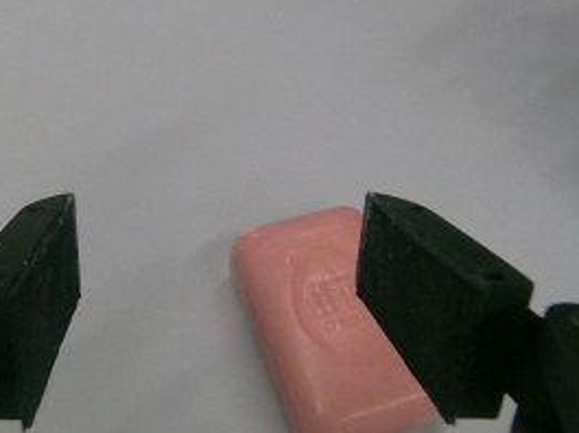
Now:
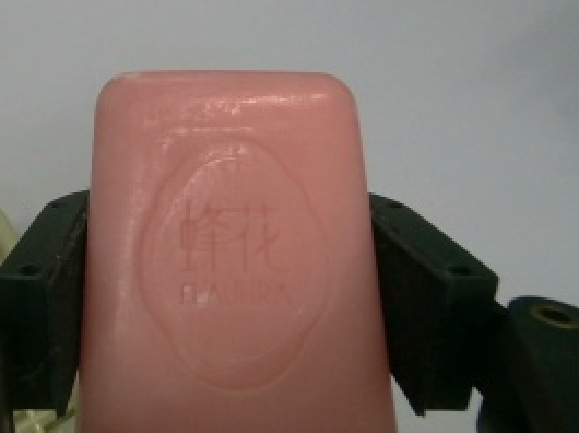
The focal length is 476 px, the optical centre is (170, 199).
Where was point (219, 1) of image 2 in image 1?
[114, 18]
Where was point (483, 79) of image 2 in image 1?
[393, 76]
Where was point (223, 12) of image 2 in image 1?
[117, 28]
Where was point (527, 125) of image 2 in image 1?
[440, 121]
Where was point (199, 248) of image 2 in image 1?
moved
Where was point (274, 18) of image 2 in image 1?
[169, 31]
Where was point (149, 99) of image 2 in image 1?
moved
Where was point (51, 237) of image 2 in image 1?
on the gripper
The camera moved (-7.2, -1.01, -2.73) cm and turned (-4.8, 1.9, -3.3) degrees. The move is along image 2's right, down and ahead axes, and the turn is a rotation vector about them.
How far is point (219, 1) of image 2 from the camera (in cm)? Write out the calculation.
In image 1: (114, 18)
Lens distortion: small
Corrected for the turn = (114, 18) rotated by (4.8, -1.9, 3.3) degrees = (108, -34)
Disparity in x = 108 - 219 = -111 px
Pixels from centre = 108 - 170 = -62 px
Depth = (focal length · move right - pixels from centre · move ahead) / disparity = (476 · (-7.2) - (-62) · (-2.73)) / (-111) = (-3427.2 - 169.26) / (-111) = -3596.46 / (-111) = 32.4 cm
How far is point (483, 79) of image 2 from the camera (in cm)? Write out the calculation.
In image 1: (393, 76)
Lens distortion: small
Corrected for the turn = (393, 76) rotated by (4.8, -1.9, 3.3) degrees = (387, 48)
Disparity in x = 387 - 483 = -96 px
Pixels from centre = 387 - 170 = 217 px
Depth = (focal length · move right - pixels from centre · move ahead) / disparity = (476 · (-7.2) - 217 · (-2.73)) / (-96) = (-3427.2 - (-592.41)) / (-96) = -2834.79 / (-96) = 29.5 cm
